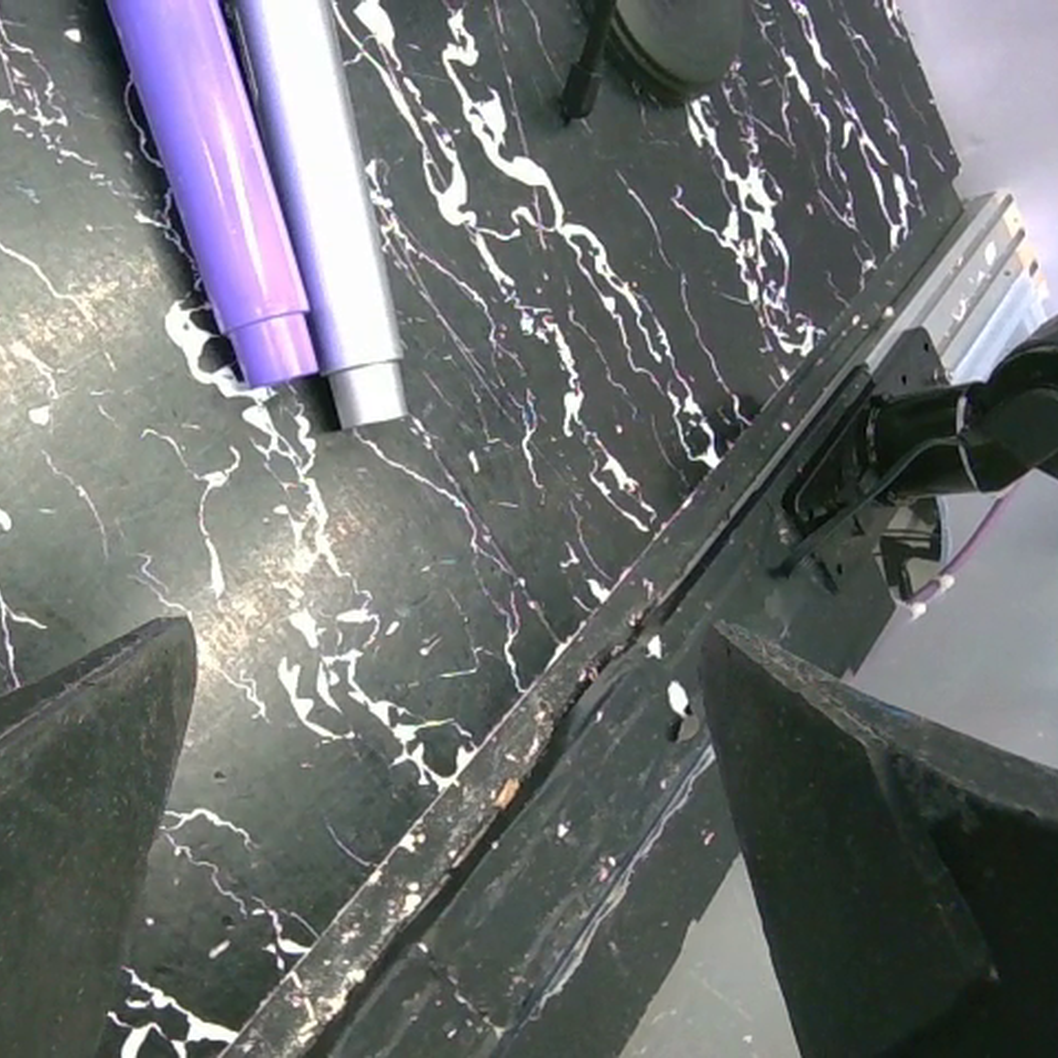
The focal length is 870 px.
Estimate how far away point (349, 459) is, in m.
0.32
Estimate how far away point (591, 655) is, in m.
0.39
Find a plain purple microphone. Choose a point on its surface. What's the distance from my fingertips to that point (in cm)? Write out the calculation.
Where the fingertips would meet: at (446, 641), depth: about 14.9 cm
Plain purple microphone: at (177, 45), depth: about 26.4 cm
Ahead = object depth - fingertip depth = 26.4 - 14.9 = 11.5 cm
Right of the fingertips: about -8.5 cm
Down from the fingertips: about -17.0 cm
Total distance = sqrt(ahead^2 + right^2 + down^2) = sqrt(11.5^2 + (-8.5)^2 + (-17.0)^2) = 22.2 cm
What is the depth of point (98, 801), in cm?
10.8
